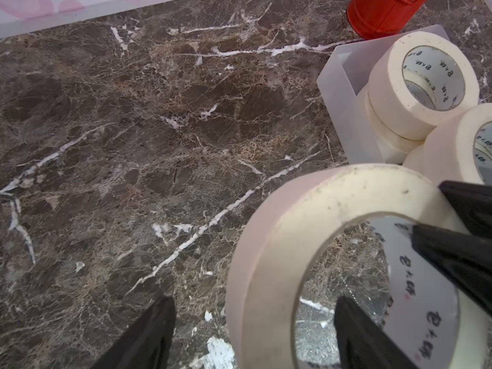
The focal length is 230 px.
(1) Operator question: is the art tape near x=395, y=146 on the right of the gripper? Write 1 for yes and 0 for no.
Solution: 1
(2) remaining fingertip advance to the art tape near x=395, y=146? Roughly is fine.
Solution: About 0.20m, forward only.
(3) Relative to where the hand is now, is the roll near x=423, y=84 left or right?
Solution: Confirmed: right.
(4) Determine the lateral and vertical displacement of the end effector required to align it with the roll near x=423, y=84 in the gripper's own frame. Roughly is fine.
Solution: It's 0.22m right and 0.06m up.
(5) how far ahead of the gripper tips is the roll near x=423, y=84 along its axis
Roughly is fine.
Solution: I'd say 0.26m.
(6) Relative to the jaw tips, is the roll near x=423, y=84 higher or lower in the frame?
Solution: The roll near x=423, y=84 is higher in the frame.
